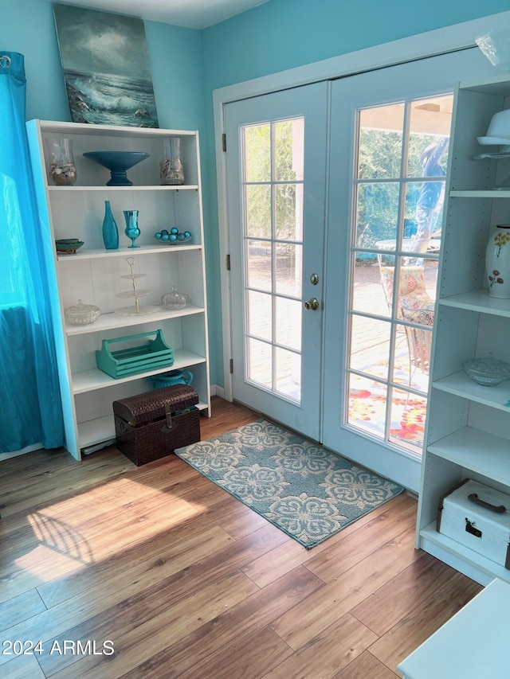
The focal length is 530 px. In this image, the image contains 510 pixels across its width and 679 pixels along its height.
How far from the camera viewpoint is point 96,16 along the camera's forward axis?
285 cm

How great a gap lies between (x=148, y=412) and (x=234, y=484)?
0.63 meters

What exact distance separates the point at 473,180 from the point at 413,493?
1491 millimetres

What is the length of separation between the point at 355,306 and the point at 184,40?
6.60 feet

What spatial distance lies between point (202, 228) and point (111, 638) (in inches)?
85.5

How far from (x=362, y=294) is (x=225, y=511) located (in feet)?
4.12

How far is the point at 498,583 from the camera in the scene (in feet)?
3.81

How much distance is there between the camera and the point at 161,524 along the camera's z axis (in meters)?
2.42

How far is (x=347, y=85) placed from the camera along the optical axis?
2.46 m

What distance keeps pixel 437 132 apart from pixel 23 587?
2.47 meters

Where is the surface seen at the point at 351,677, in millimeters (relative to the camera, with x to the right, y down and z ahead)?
(302, 1066, 1654)

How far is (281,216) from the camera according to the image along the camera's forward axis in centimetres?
300

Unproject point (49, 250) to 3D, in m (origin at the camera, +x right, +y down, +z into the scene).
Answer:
(-1.07, -0.46, 2.73)

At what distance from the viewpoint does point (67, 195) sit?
291 centimetres

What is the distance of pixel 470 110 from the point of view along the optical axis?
5.97ft

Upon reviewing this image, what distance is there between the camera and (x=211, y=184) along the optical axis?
3.49 meters

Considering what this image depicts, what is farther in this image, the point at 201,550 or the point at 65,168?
the point at 65,168

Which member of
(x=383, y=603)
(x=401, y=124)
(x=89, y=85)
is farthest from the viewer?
(x=89, y=85)

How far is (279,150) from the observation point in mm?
2920

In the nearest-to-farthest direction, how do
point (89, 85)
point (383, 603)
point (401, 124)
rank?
point (383, 603) < point (401, 124) < point (89, 85)

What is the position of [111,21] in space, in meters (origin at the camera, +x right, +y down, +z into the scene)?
(-0.79, -1.76, 2.90)

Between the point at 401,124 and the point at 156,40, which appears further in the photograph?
the point at 156,40

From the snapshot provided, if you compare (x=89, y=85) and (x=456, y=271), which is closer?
(x=456, y=271)
